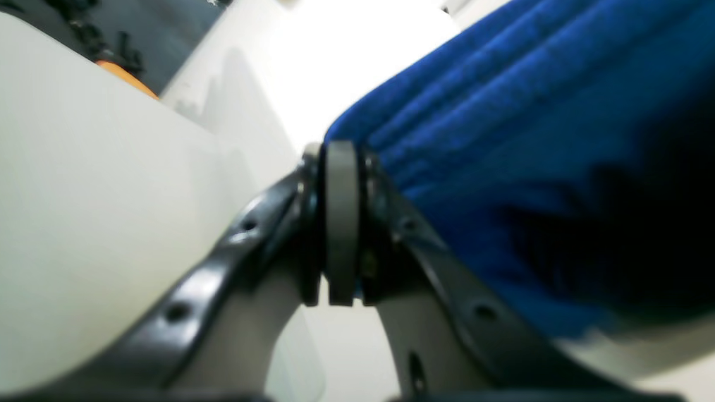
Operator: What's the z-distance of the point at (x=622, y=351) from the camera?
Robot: 0.330 m
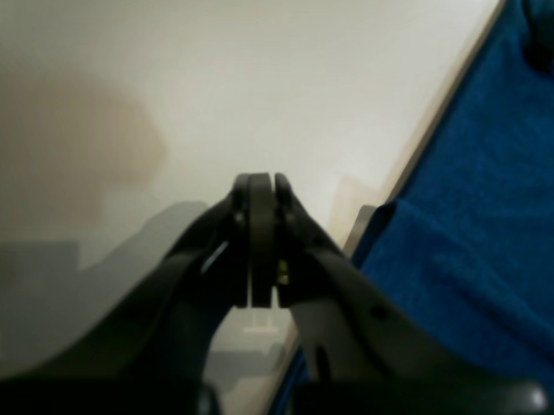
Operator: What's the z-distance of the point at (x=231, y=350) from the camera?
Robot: 0.156 m
